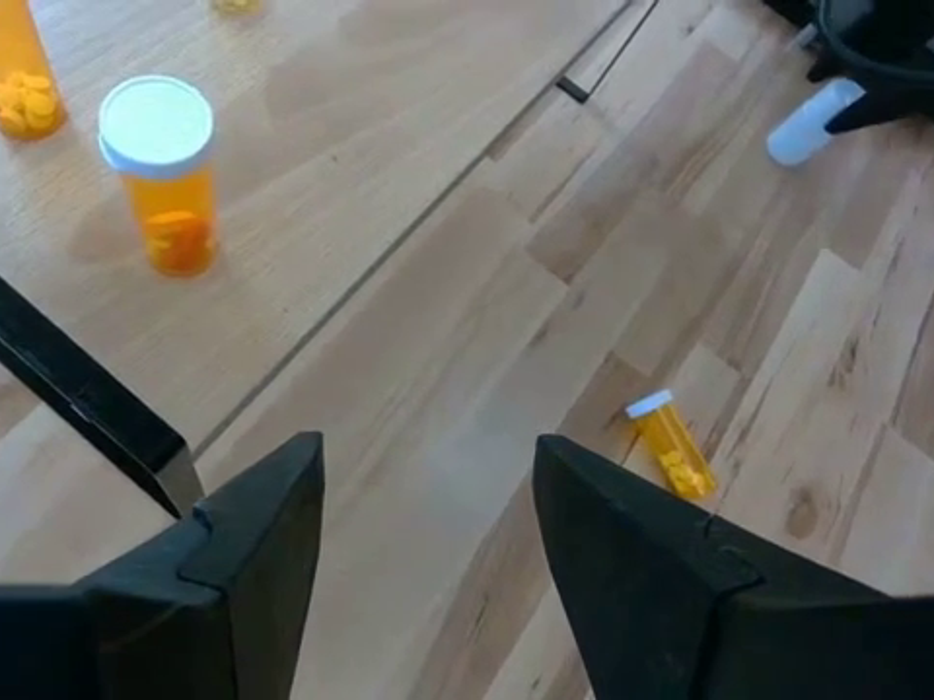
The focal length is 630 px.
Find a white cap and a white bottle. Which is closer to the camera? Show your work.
White cap: at (156, 119), depth ≈ 14.9 cm
White bottle: at (800, 137), depth ≈ 46.1 cm
Comparison: 14.9 < 46.1
Answer: white cap
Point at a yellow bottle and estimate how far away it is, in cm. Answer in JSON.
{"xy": [18, 76], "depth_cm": 18.8}
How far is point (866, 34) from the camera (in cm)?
52.6
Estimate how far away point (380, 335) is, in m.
0.368
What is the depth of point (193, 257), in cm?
19.4
